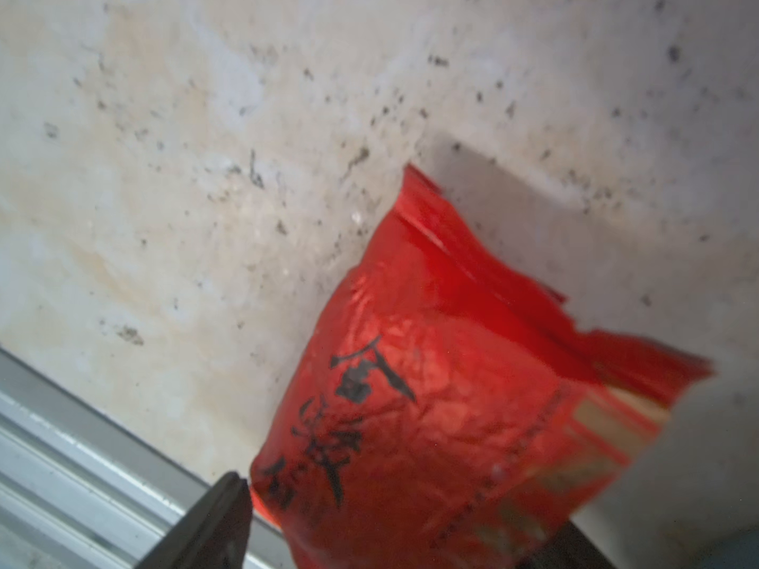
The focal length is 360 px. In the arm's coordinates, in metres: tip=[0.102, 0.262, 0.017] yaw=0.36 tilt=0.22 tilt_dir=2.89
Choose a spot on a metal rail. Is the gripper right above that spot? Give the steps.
Metal rail: at (11, 405)
Where the gripper would land: (382, 457)
Error right in the picture ~ -0.126 m
Error up in the picture ~ 0.000 m
Picture right, in the arm's axes = (cos(yaw), sin(yaw)) = (cos(0.36), sin(0.36)) = (0.936, 0.352)
Picture up, in the arm's axes = (-sin(yaw), cos(yaw)) = (-0.352, 0.936)
Move = error right * picture right + error up * picture up = -0.126 * (0.936, 0.352) + 0.000 * (-0.352, 0.936) = (-0.118, -0.044) m
New position = tip + move = (0.102, 0.262) + (-0.118, -0.044) = (-0.016, 0.218) m
Distance to move = sqrt((-0.118)**2 + (-0.044)**2) = 0.126 m
Lined up (within 0.02 m)? 0.126 >= 0.02, so no
